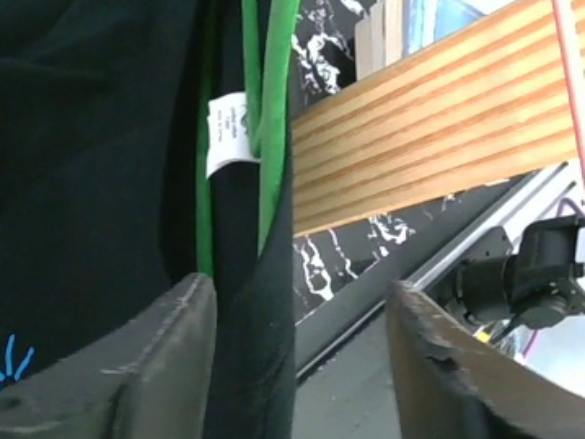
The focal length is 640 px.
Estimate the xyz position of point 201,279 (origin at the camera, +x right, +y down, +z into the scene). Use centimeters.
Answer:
(-2.0, 1.3, 14.0)

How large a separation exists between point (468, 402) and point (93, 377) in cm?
4.8

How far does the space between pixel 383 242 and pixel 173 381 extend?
0.52m

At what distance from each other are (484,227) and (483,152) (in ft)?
1.76

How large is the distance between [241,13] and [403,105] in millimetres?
71

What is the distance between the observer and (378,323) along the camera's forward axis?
0.58 meters

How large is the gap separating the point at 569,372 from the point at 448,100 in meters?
0.66

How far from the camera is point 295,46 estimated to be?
601mm

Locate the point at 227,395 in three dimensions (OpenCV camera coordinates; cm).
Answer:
(-2.0, 5.3, 19.5)

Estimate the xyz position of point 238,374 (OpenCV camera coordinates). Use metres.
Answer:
(-0.016, 0.046, 0.193)

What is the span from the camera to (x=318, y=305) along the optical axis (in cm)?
54.2

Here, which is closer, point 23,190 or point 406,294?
point 406,294

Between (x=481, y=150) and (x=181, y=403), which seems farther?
(x=481, y=150)

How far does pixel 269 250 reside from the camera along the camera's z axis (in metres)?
0.20

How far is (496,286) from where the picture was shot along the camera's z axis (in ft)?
1.95

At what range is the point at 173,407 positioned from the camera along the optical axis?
0.330 feet

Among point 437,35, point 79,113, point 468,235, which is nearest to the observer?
point 79,113

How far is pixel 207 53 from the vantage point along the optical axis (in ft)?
0.80

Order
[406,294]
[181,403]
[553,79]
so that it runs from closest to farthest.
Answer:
1. [181,403]
2. [406,294]
3. [553,79]

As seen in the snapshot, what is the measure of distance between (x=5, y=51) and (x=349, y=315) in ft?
1.15

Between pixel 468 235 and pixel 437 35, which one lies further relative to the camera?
pixel 468 235

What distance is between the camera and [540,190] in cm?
79.7

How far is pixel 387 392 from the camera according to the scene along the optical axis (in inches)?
22.19
